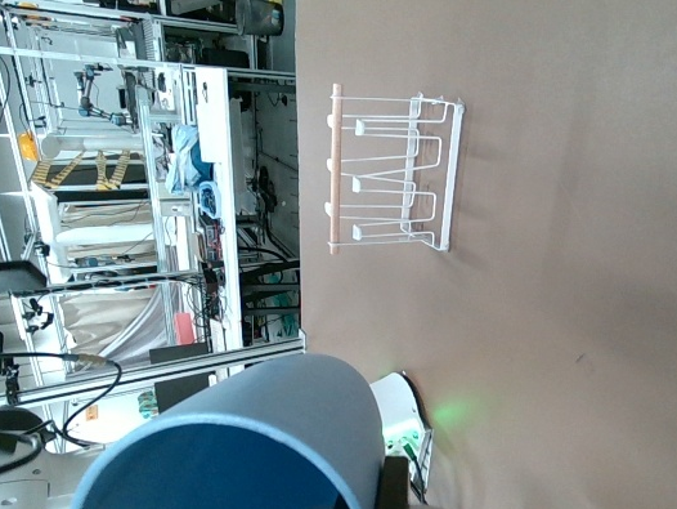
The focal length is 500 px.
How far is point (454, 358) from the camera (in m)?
0.880
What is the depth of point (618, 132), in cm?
53.4
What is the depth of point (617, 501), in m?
0.606
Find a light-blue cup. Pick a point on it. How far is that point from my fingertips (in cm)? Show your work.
Where the fingertips would meet: at (378, 482), depth ≈ 16.4 cm
Light-blue cup: at (260, 452), depth ≈ 20.6 cm
Ahead = object depth - fingertip depth = 20.6 - 16.4 = 4.2 cm
Right of the fingertips ≈ -5.2 cm
Down from the fingertips ≈ 0.3 cm
Total distance = sqrt(ahead^2 + right^2 + down^2) = sqrt(4.2^2 + (-5.2)^2 + 0.3^2) = 6.7 cm
